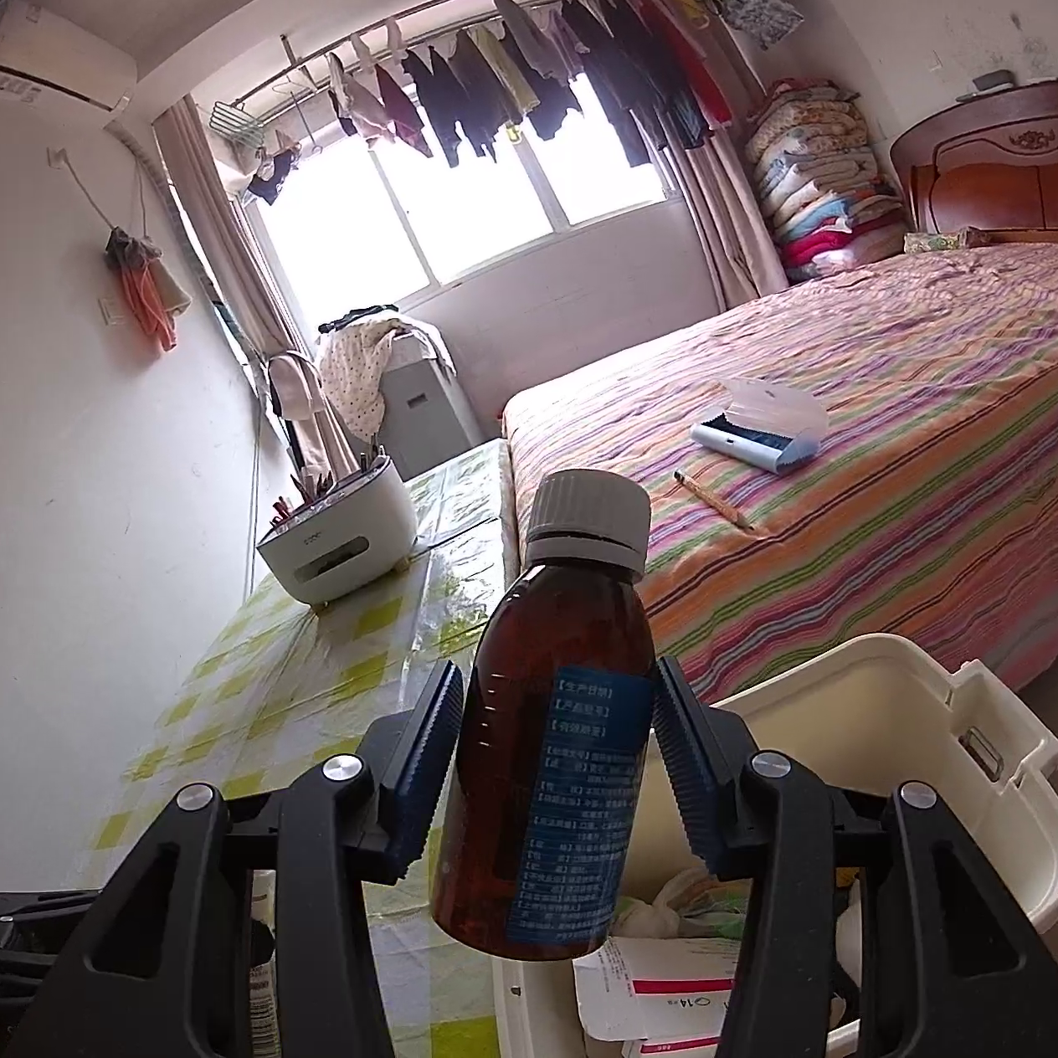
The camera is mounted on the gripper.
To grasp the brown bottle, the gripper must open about 39mm.
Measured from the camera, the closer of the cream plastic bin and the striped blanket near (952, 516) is the cream plastic bin.
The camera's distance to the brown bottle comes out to 93mm.
